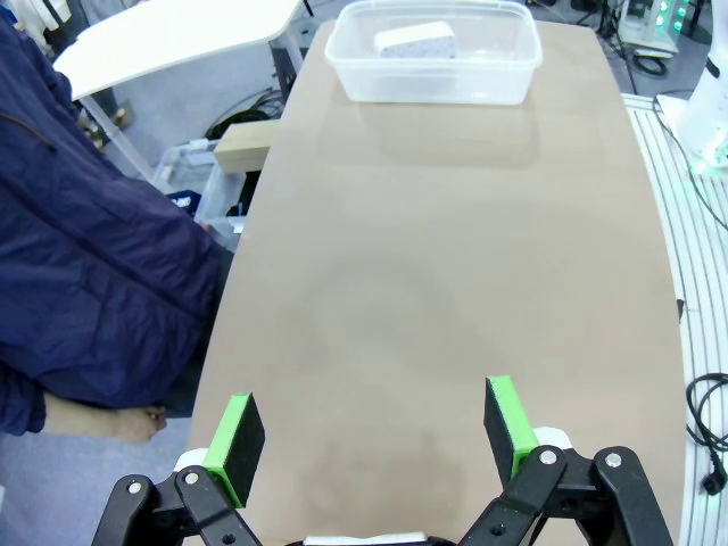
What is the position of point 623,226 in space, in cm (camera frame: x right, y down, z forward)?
(34.7, -7.2, 48.2)

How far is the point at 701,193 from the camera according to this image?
621 mm

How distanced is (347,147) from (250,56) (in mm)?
2246

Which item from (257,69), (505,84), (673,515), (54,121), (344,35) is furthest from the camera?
(257,69)

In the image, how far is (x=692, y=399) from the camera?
479 millimetres

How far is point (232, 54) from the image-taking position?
2398 millimetres

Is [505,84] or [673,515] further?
[505,84]

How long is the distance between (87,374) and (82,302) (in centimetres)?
10.9

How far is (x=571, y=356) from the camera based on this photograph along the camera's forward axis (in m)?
0.427

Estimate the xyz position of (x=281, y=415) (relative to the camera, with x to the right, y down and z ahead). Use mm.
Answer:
(-99, 156, 451)

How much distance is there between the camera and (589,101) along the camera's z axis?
586 millimetres

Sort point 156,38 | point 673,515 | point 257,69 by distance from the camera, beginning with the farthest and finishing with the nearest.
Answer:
point 257,69 > point 156,38 > point 673,515

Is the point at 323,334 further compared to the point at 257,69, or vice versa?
the point at 257,69

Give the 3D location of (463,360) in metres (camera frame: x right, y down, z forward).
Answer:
(0.107, 0.089, 0.448)

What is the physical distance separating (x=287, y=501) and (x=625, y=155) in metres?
0.665

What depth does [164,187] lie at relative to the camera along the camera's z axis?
6.197ft

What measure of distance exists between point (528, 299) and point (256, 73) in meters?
2.347

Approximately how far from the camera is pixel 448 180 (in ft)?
1.817

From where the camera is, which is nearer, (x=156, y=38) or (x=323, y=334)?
(x=323, y=334)

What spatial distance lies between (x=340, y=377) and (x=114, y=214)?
36.5 centimetres

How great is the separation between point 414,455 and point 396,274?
21.5 centimetres

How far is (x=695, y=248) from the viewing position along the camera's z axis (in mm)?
582

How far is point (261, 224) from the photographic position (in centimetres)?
57.1
